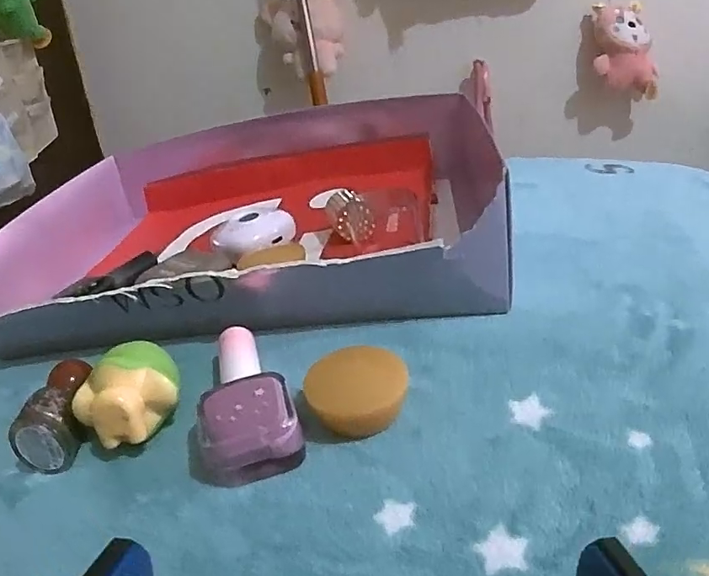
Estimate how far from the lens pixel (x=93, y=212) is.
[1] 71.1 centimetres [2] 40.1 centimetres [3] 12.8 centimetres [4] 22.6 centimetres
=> 2
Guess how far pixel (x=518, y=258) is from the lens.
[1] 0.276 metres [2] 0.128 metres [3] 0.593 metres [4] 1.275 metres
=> 1
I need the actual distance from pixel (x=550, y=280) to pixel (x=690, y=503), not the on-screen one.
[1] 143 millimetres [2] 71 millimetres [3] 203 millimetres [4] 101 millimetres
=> 1
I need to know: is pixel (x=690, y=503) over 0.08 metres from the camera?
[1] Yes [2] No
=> 1
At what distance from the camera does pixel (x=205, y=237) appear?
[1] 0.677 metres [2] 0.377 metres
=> 2
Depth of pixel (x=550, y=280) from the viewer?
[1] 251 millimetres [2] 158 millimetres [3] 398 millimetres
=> 1
